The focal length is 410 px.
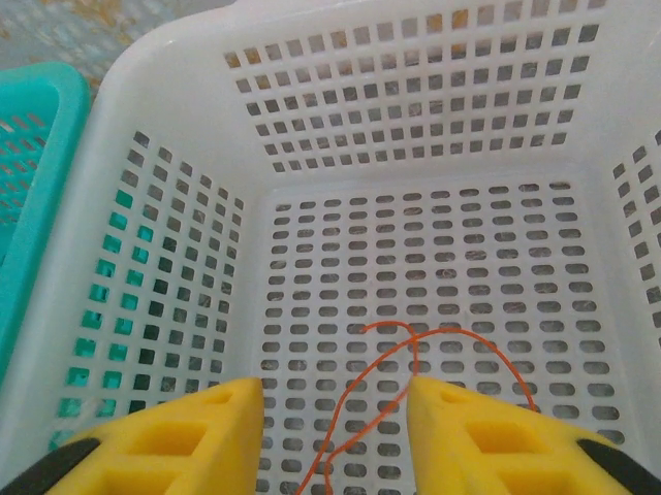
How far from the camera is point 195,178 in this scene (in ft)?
0.683

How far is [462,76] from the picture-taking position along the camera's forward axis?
188 mm

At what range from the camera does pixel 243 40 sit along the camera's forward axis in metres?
0.181

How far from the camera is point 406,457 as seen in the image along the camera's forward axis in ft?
0.606

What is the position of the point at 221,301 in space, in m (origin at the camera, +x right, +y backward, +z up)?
(-0.061, -0.217, -0.031)

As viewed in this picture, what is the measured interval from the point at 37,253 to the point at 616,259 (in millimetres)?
247

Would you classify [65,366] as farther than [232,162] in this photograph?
No

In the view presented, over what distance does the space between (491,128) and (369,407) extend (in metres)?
0.155

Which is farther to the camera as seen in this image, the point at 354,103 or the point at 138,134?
the point at 354,103

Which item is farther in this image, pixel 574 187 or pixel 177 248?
pixel 574 187

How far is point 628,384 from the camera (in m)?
0.175

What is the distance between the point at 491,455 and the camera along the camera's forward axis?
0.196 ft

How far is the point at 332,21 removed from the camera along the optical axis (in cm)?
17.1

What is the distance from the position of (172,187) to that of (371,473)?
16.5 centimetres

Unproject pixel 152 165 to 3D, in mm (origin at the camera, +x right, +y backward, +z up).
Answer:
(-84, -186, 36)

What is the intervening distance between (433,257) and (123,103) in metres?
0.167

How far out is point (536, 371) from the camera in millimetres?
186

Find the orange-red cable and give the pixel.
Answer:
(446, 330)
